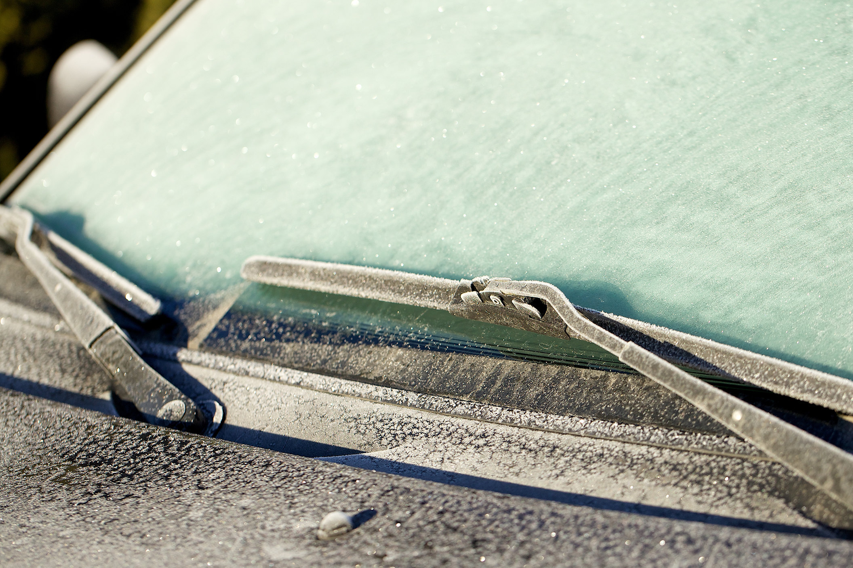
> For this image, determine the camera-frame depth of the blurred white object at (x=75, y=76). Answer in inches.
56.4
